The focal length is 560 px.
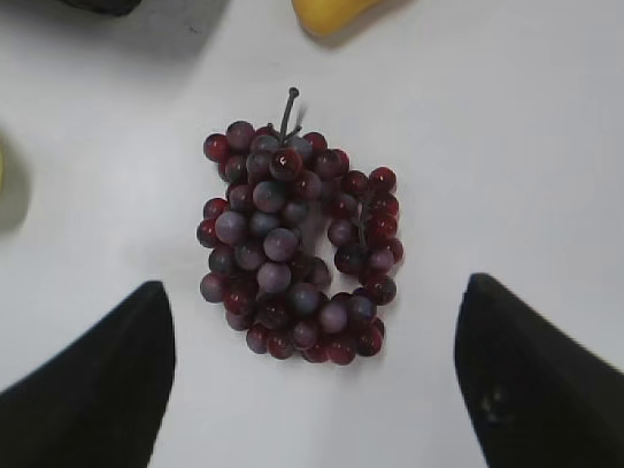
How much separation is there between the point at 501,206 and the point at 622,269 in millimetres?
89

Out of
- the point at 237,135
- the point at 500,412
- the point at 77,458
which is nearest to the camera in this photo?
the point at 77,458

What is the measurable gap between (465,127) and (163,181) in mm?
202

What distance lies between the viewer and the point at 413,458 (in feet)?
1.163

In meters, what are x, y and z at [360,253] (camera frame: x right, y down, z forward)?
(0.029, 0.012, 0.334)

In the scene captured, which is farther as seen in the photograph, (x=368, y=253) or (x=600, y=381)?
(x=368, y=253)

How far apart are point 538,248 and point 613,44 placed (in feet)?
0.507

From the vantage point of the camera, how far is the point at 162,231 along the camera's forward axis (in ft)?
1.179

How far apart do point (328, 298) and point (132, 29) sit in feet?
0.715

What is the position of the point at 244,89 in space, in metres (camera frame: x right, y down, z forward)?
(-0.045, -0.096, 0.370)

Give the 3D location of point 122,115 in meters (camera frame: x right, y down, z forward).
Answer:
(-0.122, -0.076, 0.364)

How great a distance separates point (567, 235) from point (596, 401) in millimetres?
322

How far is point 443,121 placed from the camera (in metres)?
0.374

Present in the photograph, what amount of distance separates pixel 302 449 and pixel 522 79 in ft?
0.919

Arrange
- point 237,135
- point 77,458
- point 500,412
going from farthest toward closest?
point 237,135, point 500,412, point 77,458

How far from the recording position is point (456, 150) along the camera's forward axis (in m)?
0.373

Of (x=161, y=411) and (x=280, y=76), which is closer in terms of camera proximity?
(x=161, y=411)

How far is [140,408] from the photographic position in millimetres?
100

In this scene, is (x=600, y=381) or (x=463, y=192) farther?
(x=463, y=192)

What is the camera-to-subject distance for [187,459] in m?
0.349

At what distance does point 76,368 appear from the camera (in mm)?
85

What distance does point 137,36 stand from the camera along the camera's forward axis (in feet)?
1.211

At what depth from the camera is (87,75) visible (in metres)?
0.365
